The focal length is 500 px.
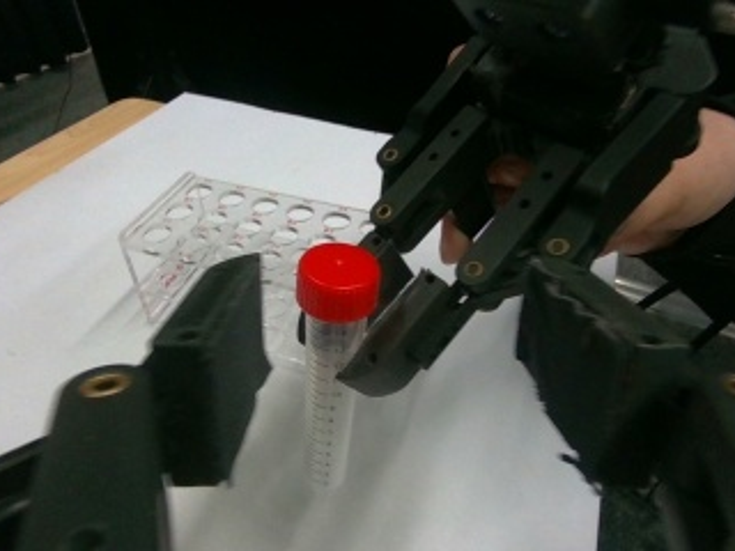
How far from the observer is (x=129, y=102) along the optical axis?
0.625m

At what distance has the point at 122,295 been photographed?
1.149 feet

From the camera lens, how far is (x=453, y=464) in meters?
0.267

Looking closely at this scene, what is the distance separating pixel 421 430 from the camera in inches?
11.10

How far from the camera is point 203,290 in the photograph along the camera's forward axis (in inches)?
3.49

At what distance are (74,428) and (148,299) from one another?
0.280m

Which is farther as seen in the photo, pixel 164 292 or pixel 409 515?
pixel 164 292

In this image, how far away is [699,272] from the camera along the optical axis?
0.250 meters

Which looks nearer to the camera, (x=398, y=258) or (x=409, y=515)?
(x=398, y=258)

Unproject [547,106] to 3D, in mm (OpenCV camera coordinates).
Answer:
(53, -50, 149)

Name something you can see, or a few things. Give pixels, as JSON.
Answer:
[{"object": "clear rack", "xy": [207, 230]}]

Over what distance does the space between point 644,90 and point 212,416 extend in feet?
0.451

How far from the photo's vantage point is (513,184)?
0.599 ft

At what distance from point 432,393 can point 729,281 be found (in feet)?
0.531

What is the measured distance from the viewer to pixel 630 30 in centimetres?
12.8

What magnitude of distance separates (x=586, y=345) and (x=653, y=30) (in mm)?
104

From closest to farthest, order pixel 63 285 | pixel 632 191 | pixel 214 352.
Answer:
1. pixel 214 352
2. pixel 632 191
3. pixel 63 285

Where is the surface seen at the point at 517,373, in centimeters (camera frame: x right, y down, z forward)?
(9.3, 6.1, 31.4)
